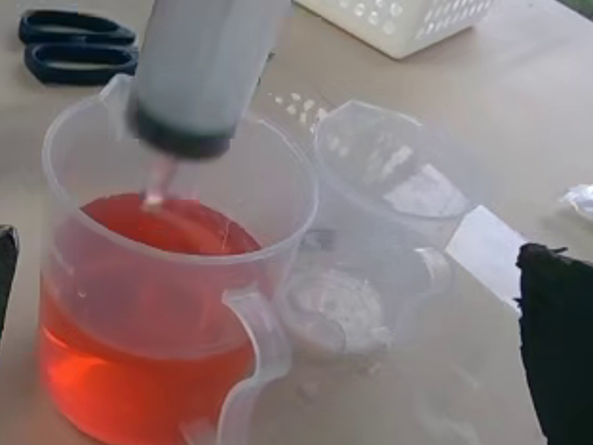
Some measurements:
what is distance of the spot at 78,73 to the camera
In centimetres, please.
Roughly 42.4 centimetres
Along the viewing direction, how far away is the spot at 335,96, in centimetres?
Roughly 51.1 centimetres
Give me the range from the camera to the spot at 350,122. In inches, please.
Roughly 13.7 inches
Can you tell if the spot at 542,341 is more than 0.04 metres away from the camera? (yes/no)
Yes
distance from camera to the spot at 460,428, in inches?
Roughly 12.4 inches
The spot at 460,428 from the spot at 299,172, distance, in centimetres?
Roughly 13.4 centimetres
